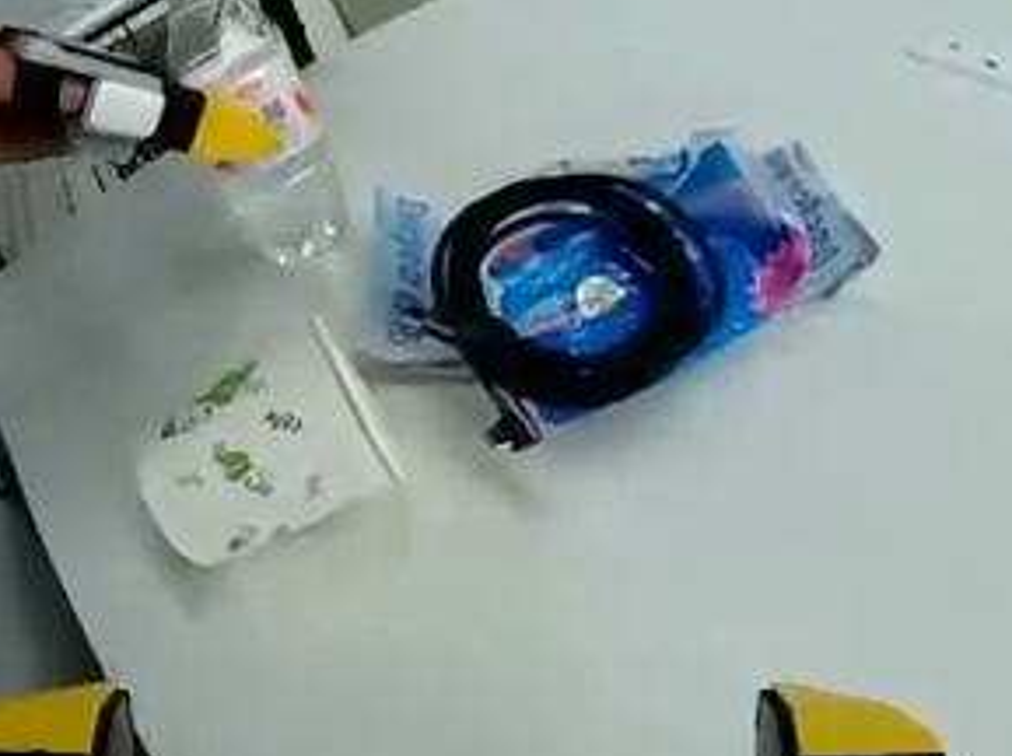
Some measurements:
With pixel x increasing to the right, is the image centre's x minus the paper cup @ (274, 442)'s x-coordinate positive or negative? positive
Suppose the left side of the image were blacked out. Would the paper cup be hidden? yes
